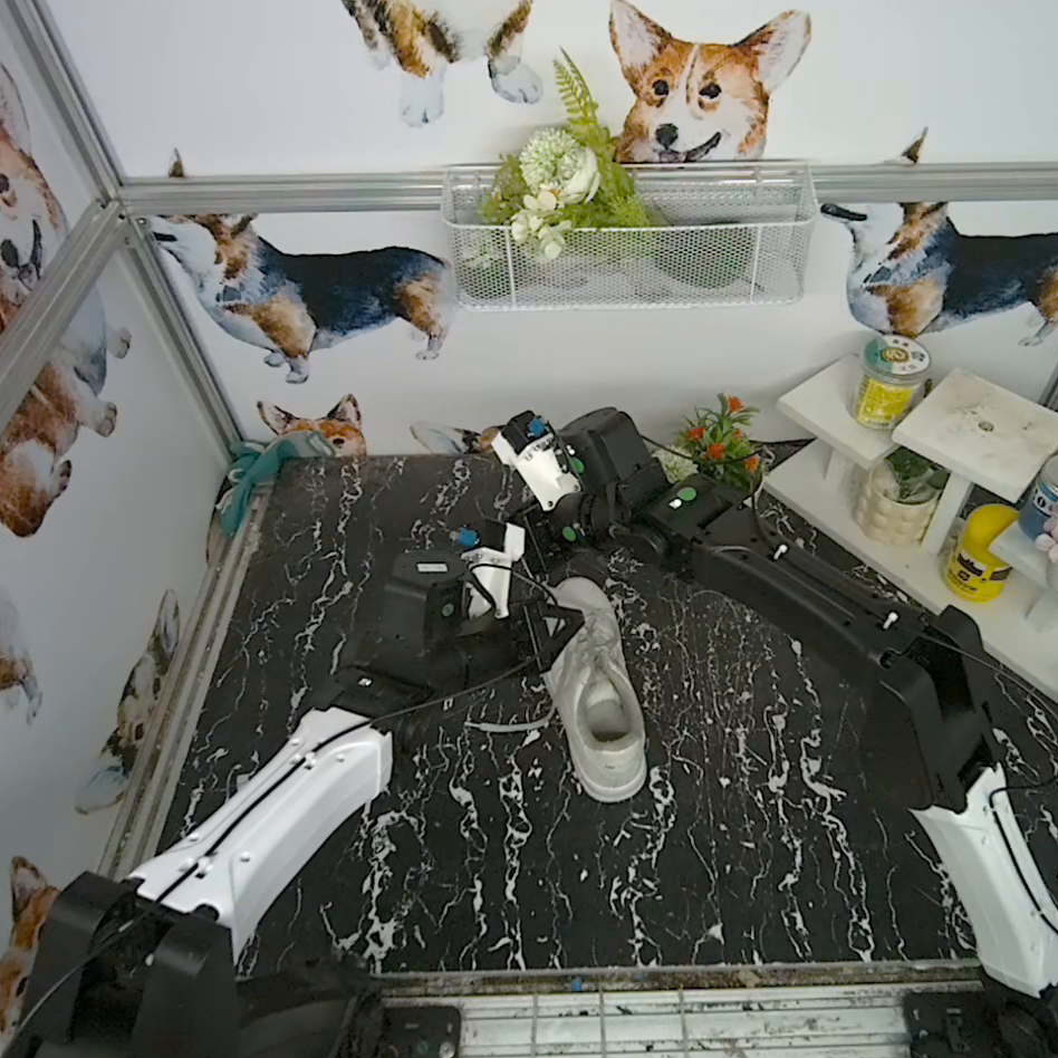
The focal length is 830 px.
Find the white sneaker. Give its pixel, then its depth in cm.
(595, 677), 89.9 cm
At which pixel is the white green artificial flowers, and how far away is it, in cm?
(566, 176), 79.2 cm
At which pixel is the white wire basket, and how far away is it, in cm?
(757, 240), 87.0 cm
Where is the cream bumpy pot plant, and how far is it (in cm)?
(894, 507), 106.9 cm
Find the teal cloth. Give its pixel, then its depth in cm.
(253, 462), 120.7 cm
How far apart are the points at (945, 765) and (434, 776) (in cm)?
56.3
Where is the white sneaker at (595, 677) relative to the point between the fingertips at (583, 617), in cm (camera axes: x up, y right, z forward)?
-7.4, 1.1, 7.8
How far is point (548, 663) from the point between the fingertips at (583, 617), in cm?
10.7
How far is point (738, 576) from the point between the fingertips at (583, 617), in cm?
22.5
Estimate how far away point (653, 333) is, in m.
1.120
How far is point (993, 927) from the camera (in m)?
0.645
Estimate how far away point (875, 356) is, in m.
1.004
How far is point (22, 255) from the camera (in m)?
0.806
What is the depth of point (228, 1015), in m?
0.438
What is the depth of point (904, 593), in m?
1.078
